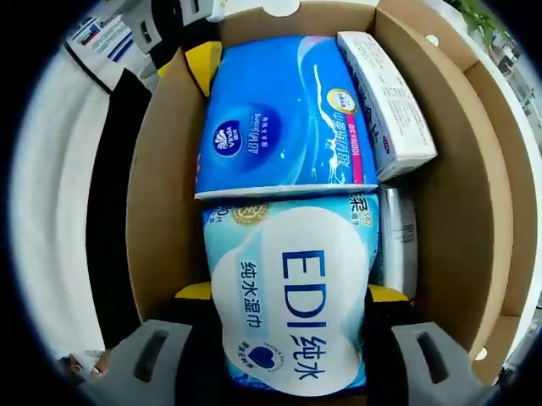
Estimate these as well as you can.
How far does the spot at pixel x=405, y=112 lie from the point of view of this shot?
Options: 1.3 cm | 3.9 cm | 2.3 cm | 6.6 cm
6.6 cm
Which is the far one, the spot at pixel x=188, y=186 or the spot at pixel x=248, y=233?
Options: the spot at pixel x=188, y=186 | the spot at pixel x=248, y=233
the spot at pixel x=188, y=186
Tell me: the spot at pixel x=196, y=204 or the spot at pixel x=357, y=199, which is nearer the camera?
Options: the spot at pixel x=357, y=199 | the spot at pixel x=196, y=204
the spot at pixel x=357, y=199
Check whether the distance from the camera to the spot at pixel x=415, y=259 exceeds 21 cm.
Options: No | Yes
No
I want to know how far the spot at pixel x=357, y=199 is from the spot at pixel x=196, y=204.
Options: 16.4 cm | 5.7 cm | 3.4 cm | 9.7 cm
9.7 cm
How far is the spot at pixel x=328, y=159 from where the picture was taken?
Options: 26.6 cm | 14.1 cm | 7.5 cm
7.5 cm
